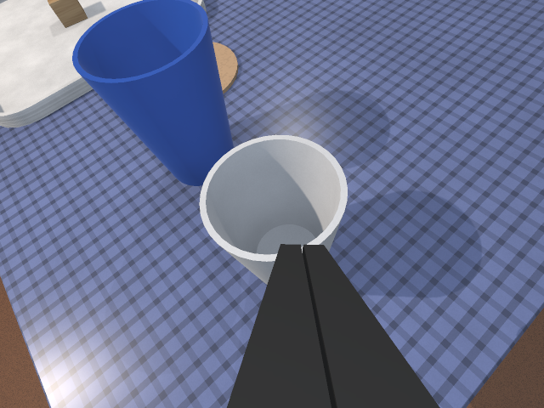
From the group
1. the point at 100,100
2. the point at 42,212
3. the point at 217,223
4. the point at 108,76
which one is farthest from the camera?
the point at 100,100

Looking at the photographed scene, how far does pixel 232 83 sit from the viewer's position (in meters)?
0.312

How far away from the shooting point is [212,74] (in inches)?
7.47

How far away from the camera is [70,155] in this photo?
0.964 ft

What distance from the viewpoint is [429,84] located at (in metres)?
0.276

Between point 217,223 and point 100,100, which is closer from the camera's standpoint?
point 217,223

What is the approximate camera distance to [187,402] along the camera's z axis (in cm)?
18.0

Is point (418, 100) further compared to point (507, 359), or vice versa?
point (507, 359)

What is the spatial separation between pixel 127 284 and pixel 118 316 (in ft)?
0.069

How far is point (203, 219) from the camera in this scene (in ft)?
0.481

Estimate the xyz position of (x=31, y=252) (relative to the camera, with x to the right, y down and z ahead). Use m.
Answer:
(-0.181, 0.036, 0.246)

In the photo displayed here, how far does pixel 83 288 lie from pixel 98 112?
0.591ft

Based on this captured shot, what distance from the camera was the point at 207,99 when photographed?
19.3 cm

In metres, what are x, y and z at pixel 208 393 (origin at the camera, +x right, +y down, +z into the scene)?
(-0.035, 0.104, 0.181)

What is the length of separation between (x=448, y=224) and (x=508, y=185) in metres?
0.052

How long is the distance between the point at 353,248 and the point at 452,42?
0.226m

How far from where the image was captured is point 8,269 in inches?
9.48
